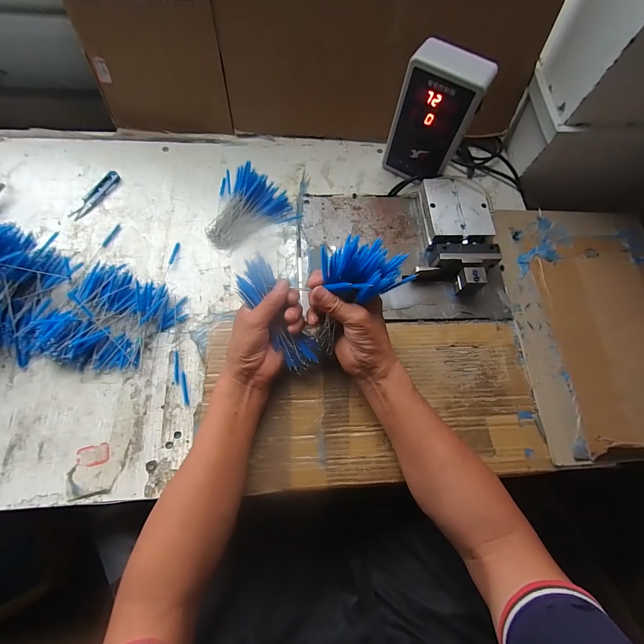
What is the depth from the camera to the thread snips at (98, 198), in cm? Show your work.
Edge pixels: (118, 174), (73, 219)
Actual size across the line of sight ≈ 10.5 cm
Apparent size = √((118 - 73)² + (219 - 174)²) = 64 px
Focal length ≈ 310 px
Depth = focal length × actual size / apparent size = 310 × 10.5 / 64 = 50.9 cm
